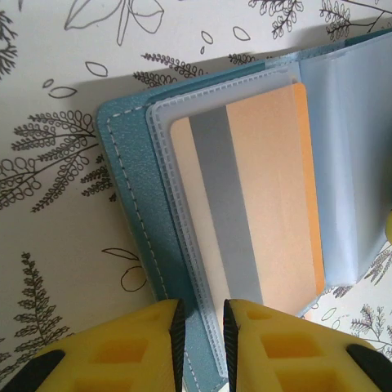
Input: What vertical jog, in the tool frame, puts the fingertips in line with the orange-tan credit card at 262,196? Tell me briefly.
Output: Looks like 2.7 centimeters up.
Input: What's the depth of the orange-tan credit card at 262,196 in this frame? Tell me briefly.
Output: It's about 10.2 centimeters away.
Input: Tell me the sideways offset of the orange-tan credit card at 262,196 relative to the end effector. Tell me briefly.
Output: It's 1.8 centimeters to the right.
